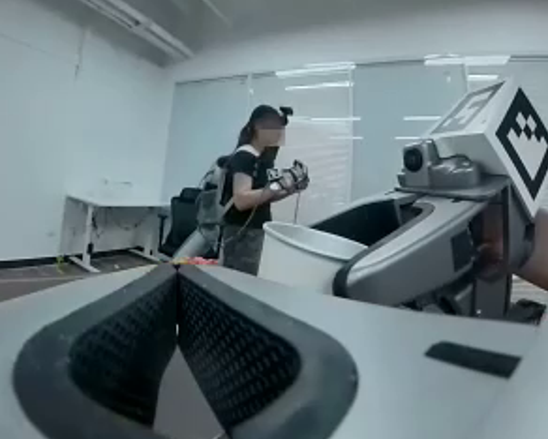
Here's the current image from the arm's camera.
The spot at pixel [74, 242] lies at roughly 255.1 cm from the camera.
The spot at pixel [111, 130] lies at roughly 265.6 cm from the camera.
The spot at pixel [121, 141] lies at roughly 281.3 cm from the camera.
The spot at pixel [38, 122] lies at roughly 185.0 cm from the camera.
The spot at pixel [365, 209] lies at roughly 24.0 cm from the camera.
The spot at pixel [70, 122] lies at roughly 216.4 cm from the camera.
